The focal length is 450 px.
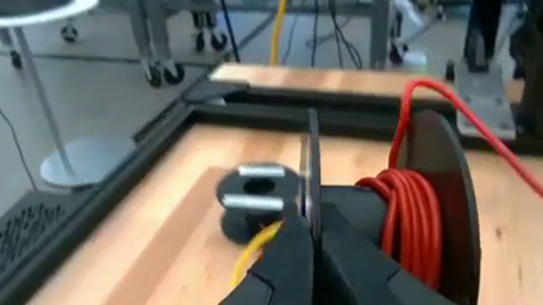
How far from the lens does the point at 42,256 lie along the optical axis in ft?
1.070

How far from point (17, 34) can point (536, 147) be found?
5.328 feet

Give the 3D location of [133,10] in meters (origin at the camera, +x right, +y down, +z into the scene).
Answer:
(-0.714, -0.734, 2.337)

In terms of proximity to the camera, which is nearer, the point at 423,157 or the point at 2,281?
the point at 423,157

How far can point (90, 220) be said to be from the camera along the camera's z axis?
1.210 ft

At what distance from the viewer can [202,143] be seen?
0.485 metres

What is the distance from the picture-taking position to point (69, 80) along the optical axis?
2.707 metres

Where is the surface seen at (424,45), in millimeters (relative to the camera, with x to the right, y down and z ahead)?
(890, -623, 2649)

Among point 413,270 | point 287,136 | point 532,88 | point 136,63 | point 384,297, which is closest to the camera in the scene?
point 384,297

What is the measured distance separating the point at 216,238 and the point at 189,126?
0.189 m

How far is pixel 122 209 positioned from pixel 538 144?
0.378 metres

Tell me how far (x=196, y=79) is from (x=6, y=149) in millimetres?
1010

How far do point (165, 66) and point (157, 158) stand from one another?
2.162 metres

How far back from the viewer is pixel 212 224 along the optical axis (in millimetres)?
371

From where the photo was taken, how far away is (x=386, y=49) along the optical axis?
81.40 inches

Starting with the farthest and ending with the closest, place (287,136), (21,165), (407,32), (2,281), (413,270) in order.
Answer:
(407,32), (21,165), (287,136), (2,281), (413,270)

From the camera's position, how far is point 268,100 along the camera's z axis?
0.532m

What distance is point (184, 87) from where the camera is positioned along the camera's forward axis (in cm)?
247.7

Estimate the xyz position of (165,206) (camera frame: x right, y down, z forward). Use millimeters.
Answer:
(-93, 47, 395)

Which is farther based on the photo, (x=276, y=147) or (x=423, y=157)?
(x=276, y=147)

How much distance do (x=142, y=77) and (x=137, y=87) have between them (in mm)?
142

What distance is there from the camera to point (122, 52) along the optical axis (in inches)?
118.61

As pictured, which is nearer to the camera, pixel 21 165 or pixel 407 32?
pixel 21 165
